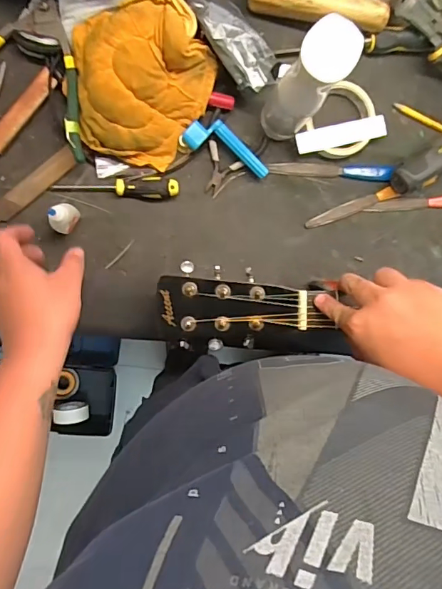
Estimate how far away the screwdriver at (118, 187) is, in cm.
55.7
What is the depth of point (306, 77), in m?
0.473
